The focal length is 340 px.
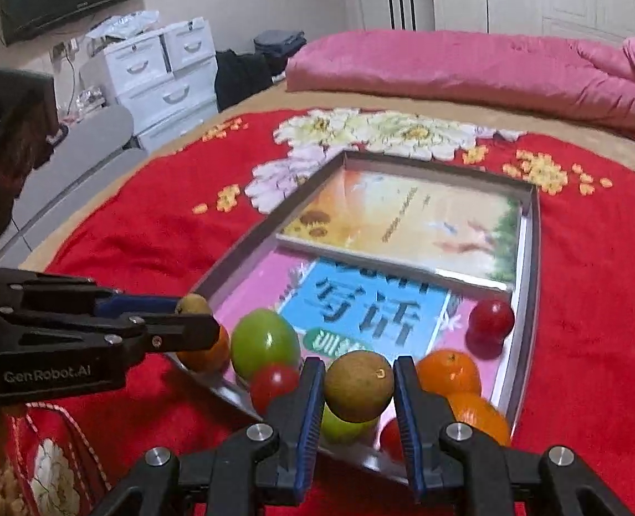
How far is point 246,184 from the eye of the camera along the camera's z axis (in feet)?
1.33

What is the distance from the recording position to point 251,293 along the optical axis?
27.2 centimetres

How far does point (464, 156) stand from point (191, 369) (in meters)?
0.38

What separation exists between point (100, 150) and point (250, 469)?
52.41 inches

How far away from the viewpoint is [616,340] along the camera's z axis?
0.542 feet

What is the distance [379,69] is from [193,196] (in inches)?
20.14

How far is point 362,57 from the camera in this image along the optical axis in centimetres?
69.8

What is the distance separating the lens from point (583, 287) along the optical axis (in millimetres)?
207

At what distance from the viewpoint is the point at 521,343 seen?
179 millimetres

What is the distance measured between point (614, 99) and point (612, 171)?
0.965 ft

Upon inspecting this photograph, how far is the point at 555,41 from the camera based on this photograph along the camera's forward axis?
74.3cm

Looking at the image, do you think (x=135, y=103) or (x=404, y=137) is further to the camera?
(x=135, y=103)

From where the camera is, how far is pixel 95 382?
91 millimetres

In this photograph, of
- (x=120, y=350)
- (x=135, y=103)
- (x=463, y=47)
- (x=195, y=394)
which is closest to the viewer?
(x=120, y=350)

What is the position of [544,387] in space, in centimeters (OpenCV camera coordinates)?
(13.7, 7.8, 16.3)

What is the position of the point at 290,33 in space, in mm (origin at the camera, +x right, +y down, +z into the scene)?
(-234, -1522, 1945)

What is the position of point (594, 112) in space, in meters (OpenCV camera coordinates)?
(0.522, -0.299, 0.451)

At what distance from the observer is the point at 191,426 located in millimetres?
191

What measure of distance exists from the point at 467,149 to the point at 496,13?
2.31m

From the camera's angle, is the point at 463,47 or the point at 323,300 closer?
the point at 323,300

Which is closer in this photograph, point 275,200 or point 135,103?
point 275,200

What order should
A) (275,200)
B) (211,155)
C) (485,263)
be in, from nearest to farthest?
(485,263), (275,200), (211,155)

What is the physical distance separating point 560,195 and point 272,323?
1.053 feet
